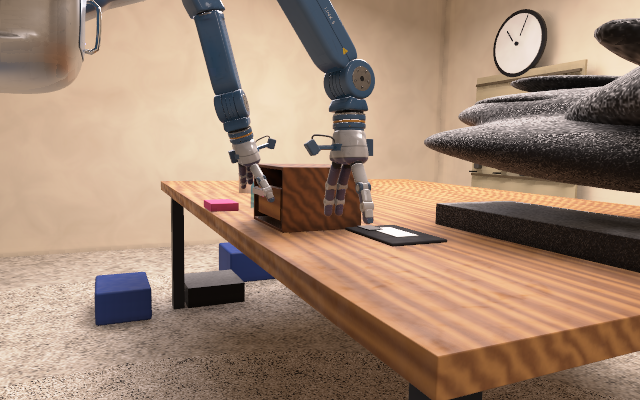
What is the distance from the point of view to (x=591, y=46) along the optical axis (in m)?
3.841

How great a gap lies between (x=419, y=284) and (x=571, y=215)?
1.978ft

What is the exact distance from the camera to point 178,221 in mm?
2685

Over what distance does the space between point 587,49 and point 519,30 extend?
0.655 meters

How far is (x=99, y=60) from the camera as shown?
4.017 m

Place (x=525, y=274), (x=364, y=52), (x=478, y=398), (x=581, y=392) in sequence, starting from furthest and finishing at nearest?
(x=364, y=52)
(x=581, y=392)
(x=525, y=274)
(x=478, y=398)

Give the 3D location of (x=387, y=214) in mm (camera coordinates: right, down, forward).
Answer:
(217, 47, 1513)

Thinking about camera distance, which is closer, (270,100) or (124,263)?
(124,263)

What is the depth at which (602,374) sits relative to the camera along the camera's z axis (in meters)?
2.036

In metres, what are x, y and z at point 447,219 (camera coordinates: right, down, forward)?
(0.348, 0.053, 1.284)

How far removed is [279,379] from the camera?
1931mm

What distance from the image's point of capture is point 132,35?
13.462 ft

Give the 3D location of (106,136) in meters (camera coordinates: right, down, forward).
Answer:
(-1.864, -0.554, 4.103)

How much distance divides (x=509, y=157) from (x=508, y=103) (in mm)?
413

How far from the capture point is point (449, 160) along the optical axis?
5452 mm

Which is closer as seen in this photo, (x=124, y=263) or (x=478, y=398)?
(x=478, y=398)

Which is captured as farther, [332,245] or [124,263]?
[124,263]

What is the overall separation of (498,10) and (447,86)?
0.986 m

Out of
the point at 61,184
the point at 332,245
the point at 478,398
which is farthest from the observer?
the point at 61,184

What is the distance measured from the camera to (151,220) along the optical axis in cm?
433.4

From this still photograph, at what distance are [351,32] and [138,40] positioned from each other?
7.015 ft

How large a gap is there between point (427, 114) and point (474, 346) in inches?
206.34

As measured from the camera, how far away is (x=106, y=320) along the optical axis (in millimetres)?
2460
